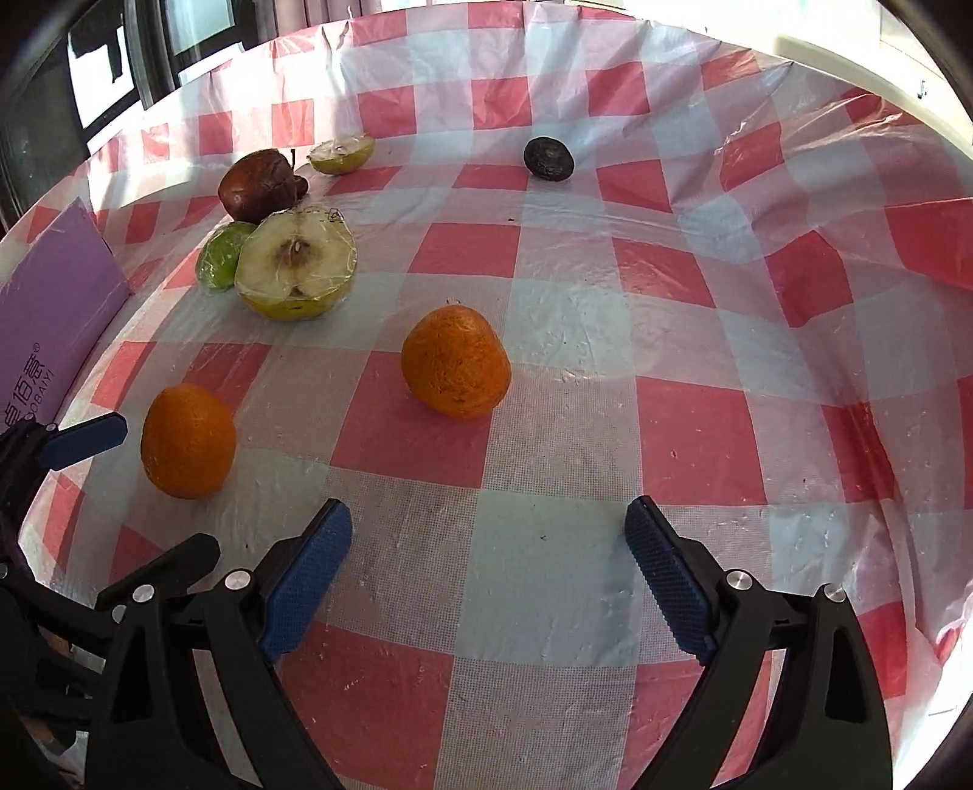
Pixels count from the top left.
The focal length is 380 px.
Q1. With one ping from a sonar on the camera, would it pick up the echo off the small dark fruit at pixel (548, 157) after the one off the little tangerine at pixel (454, 358)?
A1. Yes.

Q2. If the image were flipped top to bottom before planning, on which side, left or right, would the red-and-white cloth at pixel (731, 319) appear?
A2. Right.

